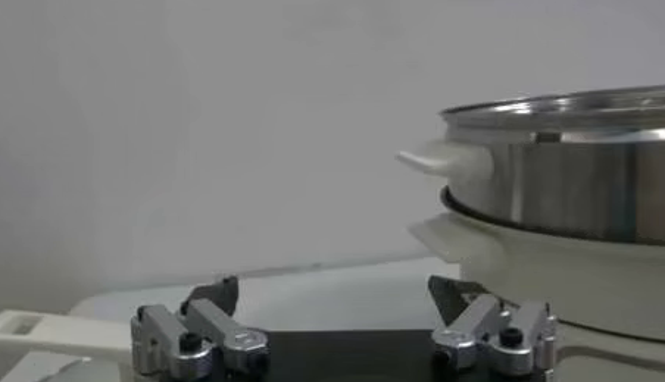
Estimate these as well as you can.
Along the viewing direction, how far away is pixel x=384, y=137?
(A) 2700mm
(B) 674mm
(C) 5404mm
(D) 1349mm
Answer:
B
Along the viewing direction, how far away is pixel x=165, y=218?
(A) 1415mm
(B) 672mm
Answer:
B
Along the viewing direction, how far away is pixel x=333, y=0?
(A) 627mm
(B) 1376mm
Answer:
A
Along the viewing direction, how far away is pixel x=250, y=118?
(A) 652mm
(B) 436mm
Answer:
A
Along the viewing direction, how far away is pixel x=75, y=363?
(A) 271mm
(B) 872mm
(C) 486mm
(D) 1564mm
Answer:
C
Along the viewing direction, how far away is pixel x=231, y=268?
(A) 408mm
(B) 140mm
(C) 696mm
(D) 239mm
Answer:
C
